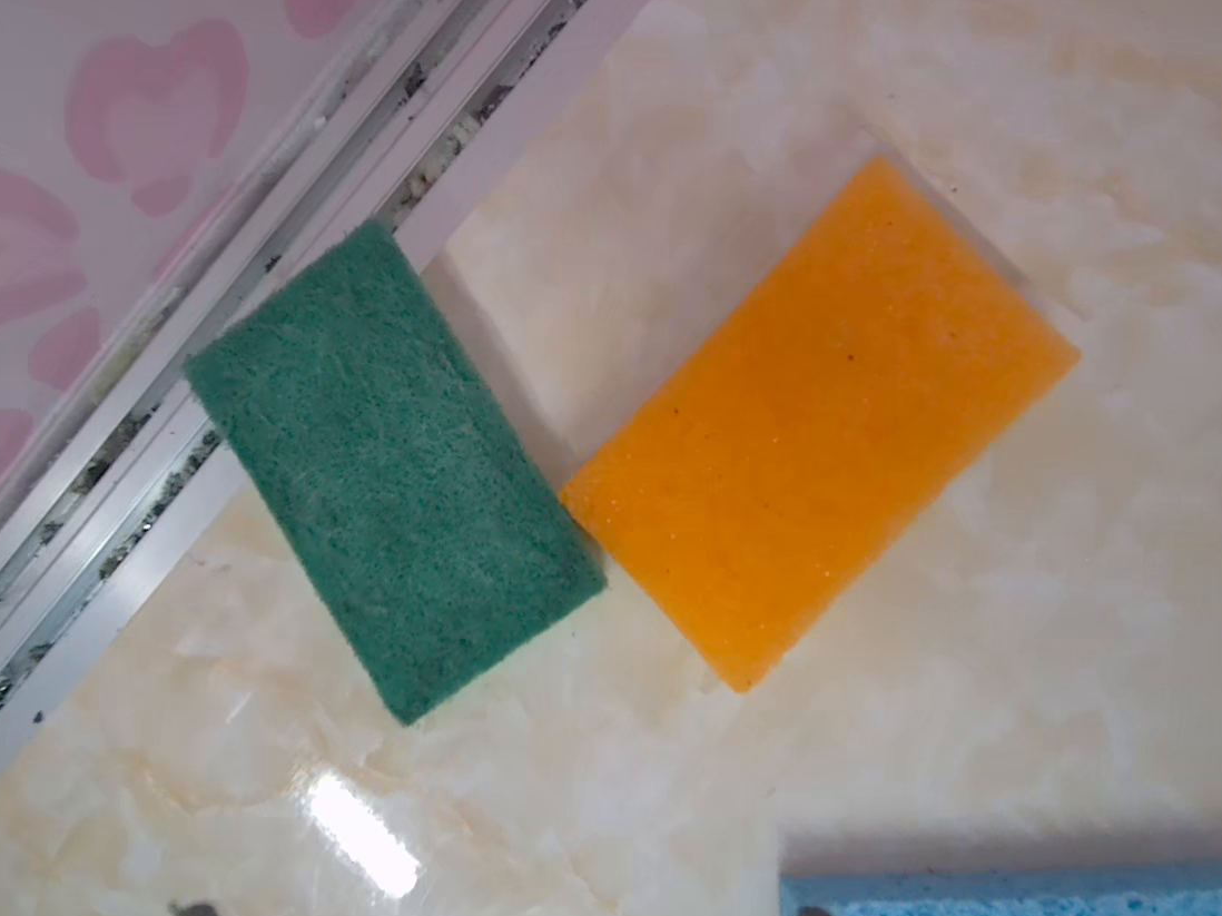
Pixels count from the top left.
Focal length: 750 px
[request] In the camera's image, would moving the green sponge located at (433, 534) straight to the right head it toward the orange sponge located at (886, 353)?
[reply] yes
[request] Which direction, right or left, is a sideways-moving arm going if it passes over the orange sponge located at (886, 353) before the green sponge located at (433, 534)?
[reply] left
